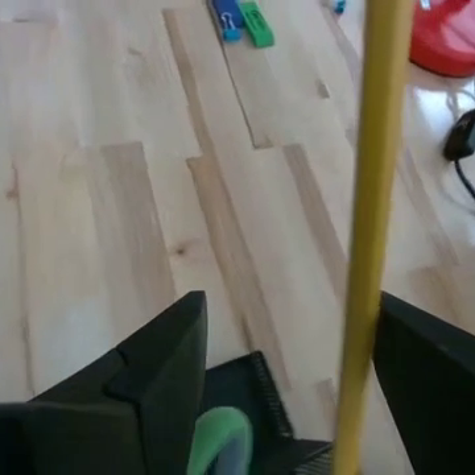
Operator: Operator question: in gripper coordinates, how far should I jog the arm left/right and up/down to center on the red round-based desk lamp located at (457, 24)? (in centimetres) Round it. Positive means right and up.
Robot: (+19, +10)
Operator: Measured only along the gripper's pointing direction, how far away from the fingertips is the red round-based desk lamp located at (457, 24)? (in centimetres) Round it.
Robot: 39
